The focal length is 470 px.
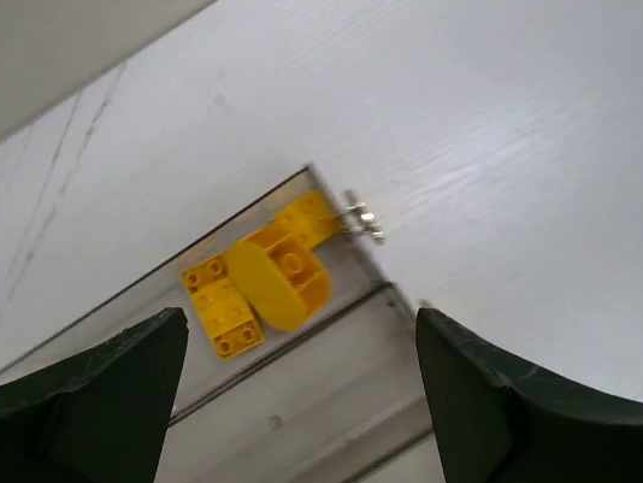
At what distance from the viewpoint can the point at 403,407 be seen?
1.003 ft

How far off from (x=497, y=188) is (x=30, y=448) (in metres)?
0.304

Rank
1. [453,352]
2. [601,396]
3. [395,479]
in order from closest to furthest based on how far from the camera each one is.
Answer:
[601,396], [453,352], [395,479]

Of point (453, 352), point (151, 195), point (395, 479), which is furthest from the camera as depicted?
point (151, 195)

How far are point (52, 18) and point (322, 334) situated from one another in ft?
0.823

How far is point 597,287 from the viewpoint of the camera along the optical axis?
30.8 centimetres

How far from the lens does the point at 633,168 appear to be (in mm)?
314

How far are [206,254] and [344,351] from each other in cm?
11.4

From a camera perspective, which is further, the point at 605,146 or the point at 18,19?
the point at 605,146

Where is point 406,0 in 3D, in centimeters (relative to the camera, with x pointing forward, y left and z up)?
(33.4, -5.9, 16.6)

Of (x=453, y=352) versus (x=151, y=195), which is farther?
(x=151, y=195)

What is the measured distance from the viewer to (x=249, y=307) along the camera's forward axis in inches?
11.81

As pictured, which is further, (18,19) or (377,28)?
(377,28)

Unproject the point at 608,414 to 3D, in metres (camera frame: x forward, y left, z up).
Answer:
(0.062, -0.039, -0.023)

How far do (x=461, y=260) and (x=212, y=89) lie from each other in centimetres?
20.9

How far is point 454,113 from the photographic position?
32.4 cm

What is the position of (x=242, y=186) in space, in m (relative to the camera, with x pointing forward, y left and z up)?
(0.327, 0.054, 0.038)

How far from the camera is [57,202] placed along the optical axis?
333 millimetres

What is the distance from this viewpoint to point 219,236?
1.058 ft

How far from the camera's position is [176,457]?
311mm

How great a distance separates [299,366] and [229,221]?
110mm

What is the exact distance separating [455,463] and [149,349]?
0.264 ft

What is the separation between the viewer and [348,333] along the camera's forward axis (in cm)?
31.3
